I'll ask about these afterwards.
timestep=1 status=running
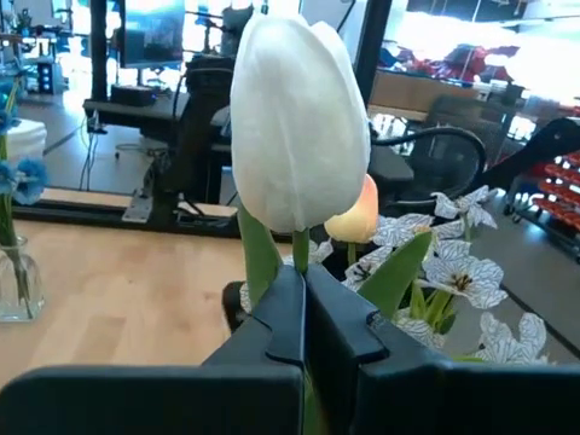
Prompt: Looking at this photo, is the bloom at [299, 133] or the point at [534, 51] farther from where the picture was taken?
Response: the point at [534, 51]

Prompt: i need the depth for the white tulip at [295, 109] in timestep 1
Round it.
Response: 0.10 metres

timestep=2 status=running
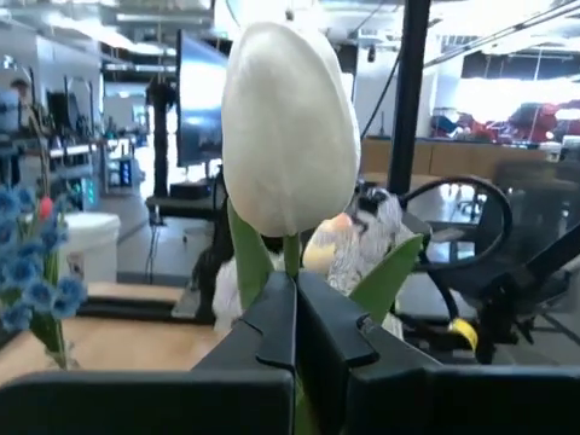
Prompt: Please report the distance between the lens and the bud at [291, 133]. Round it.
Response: 0.10 metres

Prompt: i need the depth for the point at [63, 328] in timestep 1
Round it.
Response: 0.52 metres

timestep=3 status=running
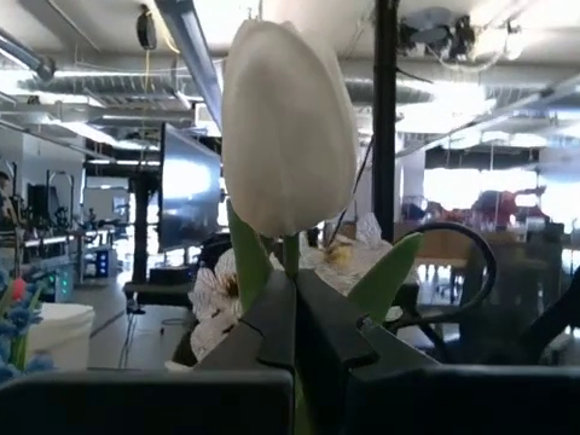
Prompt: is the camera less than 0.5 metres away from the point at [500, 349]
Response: nope

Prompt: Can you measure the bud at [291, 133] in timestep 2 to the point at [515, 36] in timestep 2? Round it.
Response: 5.92 metres

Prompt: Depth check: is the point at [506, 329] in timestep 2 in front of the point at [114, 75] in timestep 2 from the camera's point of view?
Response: yep

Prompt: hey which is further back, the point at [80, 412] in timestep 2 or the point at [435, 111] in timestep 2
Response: the point at [435, 111] in timestep 2

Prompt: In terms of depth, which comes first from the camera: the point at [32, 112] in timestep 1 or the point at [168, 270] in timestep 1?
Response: the point at [168, 270] in timestep 1

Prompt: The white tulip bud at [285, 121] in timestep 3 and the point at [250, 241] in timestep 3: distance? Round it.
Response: 0.04 metres

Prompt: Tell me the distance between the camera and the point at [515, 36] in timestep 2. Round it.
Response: 4.90 metres

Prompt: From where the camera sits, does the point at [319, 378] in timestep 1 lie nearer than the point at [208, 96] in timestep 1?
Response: yep

